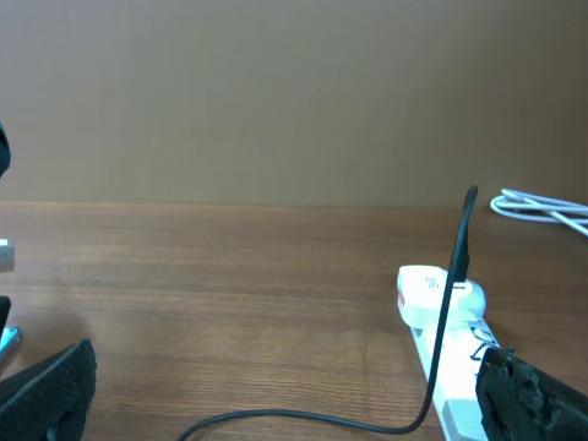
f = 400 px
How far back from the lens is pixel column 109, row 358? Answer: Roughly 34 cm from the viewpoint.
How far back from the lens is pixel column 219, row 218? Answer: Roughly 59 cm from the viewpoint.
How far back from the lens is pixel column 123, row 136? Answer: Roughly 60 cm from the viewpoint.
